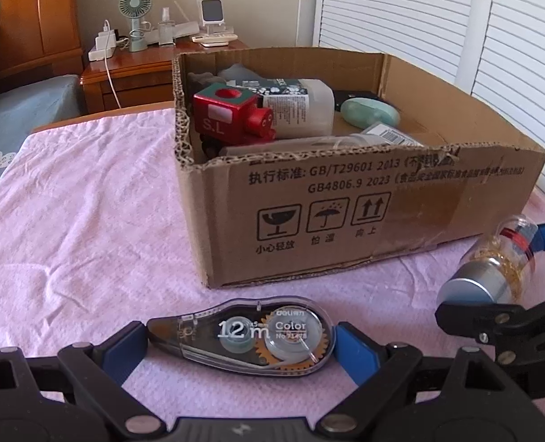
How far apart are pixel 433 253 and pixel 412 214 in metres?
0.05

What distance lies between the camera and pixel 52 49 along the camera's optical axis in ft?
2.43

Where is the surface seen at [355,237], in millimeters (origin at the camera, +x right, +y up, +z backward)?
(44, -9, -173)

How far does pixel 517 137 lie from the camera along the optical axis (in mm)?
208

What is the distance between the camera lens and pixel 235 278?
6.57 inches

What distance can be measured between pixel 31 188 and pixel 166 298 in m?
0.18

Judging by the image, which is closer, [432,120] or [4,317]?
[4,317]

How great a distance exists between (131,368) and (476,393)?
0.394ft

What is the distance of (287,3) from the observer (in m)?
1.09

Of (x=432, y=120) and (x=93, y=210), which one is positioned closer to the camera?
(x=93, y=210)

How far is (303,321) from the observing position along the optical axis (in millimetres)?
141

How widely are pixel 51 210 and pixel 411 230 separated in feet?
0.82

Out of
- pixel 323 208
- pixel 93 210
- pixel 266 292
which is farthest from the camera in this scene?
pixel 93 210

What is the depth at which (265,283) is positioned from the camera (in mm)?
178

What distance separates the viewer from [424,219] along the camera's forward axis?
0.18 meters

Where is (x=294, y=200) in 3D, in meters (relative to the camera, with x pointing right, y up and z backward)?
(0.009, 0.009, -0.145)

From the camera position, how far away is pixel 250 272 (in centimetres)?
16.7

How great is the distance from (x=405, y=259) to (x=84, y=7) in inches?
47.35

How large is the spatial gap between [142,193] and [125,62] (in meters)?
0.73

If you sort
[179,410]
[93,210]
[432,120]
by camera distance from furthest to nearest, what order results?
[432,120], [93,210], [179,410]

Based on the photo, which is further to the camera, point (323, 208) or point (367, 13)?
point (367, 13)

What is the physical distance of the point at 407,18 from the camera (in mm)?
691

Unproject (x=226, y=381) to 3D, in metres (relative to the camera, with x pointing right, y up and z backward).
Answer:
(-0.019, -0.071, -0.134)
